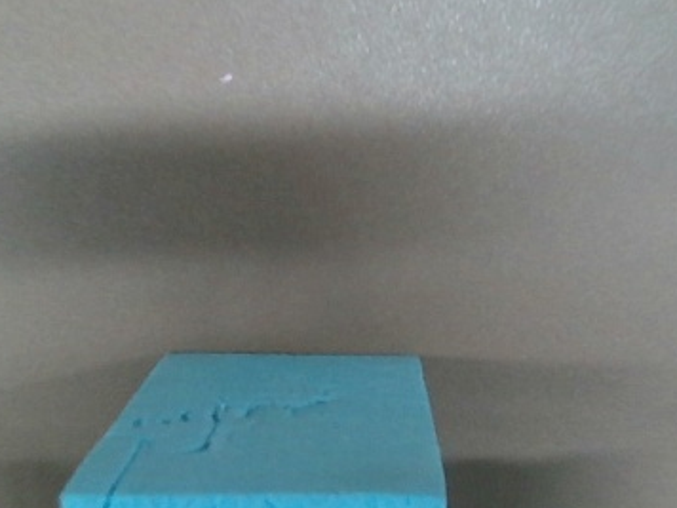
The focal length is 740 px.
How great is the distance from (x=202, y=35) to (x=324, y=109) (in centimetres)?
2.9

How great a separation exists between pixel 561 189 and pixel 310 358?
0.216 feet

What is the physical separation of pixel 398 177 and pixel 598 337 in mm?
58

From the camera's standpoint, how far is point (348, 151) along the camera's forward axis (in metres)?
0.16

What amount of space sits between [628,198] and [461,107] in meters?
0.04

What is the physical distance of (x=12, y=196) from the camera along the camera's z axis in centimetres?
16.3

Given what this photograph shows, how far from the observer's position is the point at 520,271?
161 millimetres

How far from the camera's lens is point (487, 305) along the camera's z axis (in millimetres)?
163

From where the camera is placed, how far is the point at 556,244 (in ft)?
0.52

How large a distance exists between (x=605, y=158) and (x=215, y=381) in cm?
9.4

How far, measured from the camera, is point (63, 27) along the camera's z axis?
15.5cm

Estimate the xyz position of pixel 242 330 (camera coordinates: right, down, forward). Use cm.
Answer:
(-2.1, 1.7, 16.6)

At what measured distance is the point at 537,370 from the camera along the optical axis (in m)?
0.17

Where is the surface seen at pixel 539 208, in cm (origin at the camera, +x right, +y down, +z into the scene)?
(4.4, -1.0, 15.8)

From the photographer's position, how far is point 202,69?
155 millimetres

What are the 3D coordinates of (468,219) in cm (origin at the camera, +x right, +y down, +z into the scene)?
(2.8, -0.7, 15.9)

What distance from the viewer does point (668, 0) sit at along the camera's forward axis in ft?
0.49

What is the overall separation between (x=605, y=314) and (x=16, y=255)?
13.2 cm
